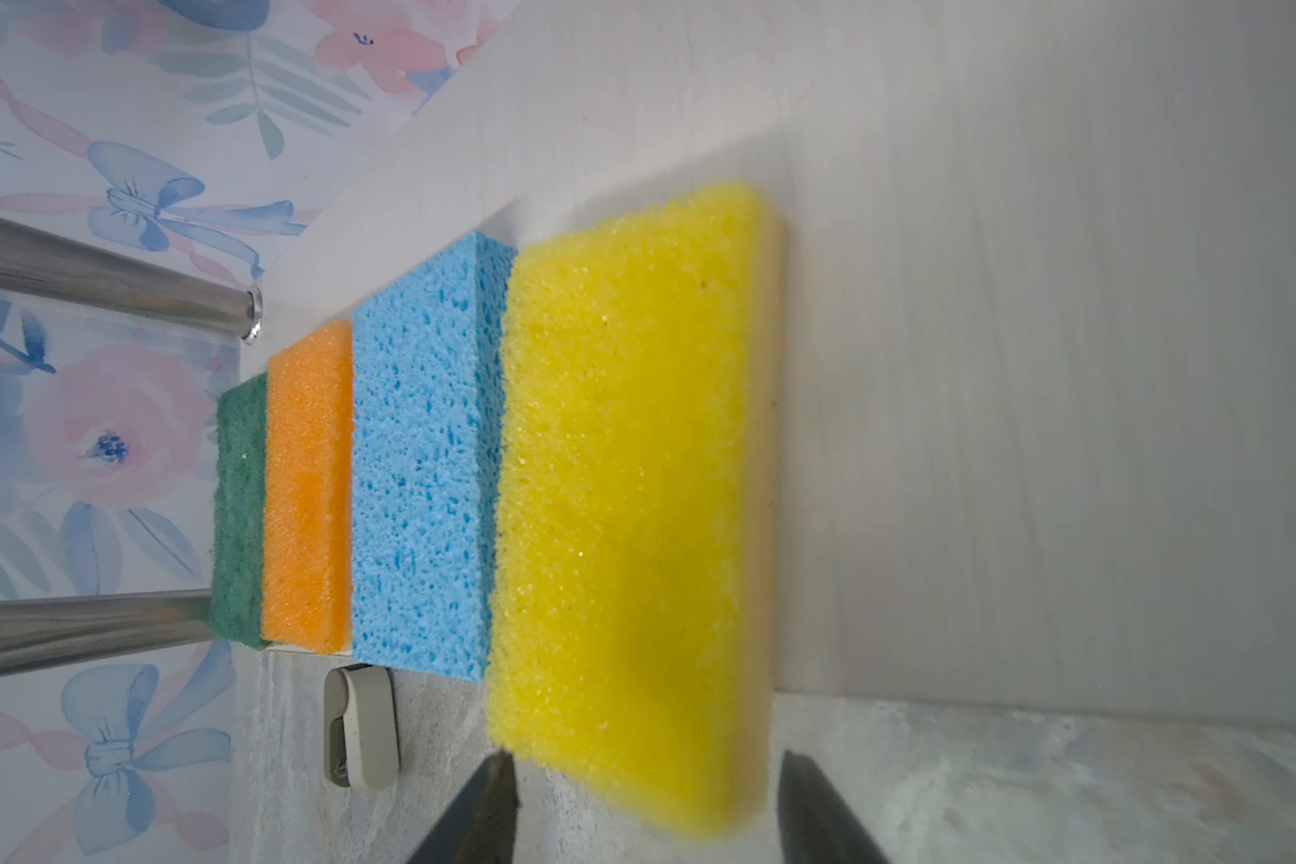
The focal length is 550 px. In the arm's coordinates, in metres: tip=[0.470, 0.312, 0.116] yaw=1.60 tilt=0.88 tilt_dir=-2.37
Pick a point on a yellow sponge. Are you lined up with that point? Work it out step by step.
Yellow sponge: at (630, 692)
Spot straight below the gripper: (728, 740)
Gap right in the image: about -0.015 m
Gap up in the image: about 0.009 m
Image right, in the arm's axes = (cos(yaw), sin(yaw)) = (cos(1.60), sin(1.60)) = (-0.029, 1.000)
Image up, in the arm's axes = (-sin(yaw), cos(yaw)) = (-1.000, -0.029)
Move = gap right * image right + gap up * image up = -0.015 * (-0.029, 1.000) + 0.009 * (-1.000, -0.029) = (-0.009, -0.015) m
New position = tip + move = (0.470, 0.312) + (-0.009, -0.015) = (0.461, 0.297) m
Length of the move = sqrt((-0.009)^2 + (-0.015)^2) = 0.017 m
Lined up (within 0.02 m)? 0.017 < 0.02, so yes
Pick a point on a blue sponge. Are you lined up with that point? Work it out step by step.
Blue sponge: at (429, 327)
Spot straight below the gripper: (728, 740)
Gap right in the image: about -0.092 m
Gap up in the image: about 0.104 m
Image right, in the arm's axes = (cos(yaw), sin(yaw)) = (cos(1.60), sin(1.60)) = (-0.029, 1.000)
Image up, in the arm's axes = (-sin(yaw), cos(yaw)) = (-1.000, -0.029)
Move = gap right * image right + gap up * image up = -0.092 * (-0.029, 1.000) + 0.104 * (-1.000, -0.029) = (-0.101, -0.095) m
New position = tip + move = (0.470, 0.312) + (-0.101, -0.095) = (0.369, 0.217) m
Length of the move = sqrt((-0.101)^2 + (-0.095)^2) = 0.139 m
Lined up (within 0.02 m)? 0.139 >= 0.02, so no
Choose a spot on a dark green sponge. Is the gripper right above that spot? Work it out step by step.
Dark green sponge: at (245, 401)
Spot straight below the gripper: (728, 740)
Gap right in the image: about -0.244 m
Gap up in the image: about 0.106 m
Image right, in the arm's axes = (cos(yaw), sin(yaw)) = (cos(1.60), sin(1.60)) = (-0.029, 1.000)
Image up, in the arm's axes = (-sin(yaw), cos(yaw)) = (-1.000, -0.029)
Move = gap right * image right + gap up * image up = -0.244 * (-0.029, 1.000) + 0.106 * (-1.000, -0.029) = (-0.099, -0.247) m
New position = tip + move = (0.470, 0.312) + (-0.099, -0.247) = (0.371, 0.065) m
Length of the move = sqrt((-0.099)^2 + (-0.247)^2) = 0.266 m
Lined up (within 0.02 m)? 0.266 >= 0.02, so no
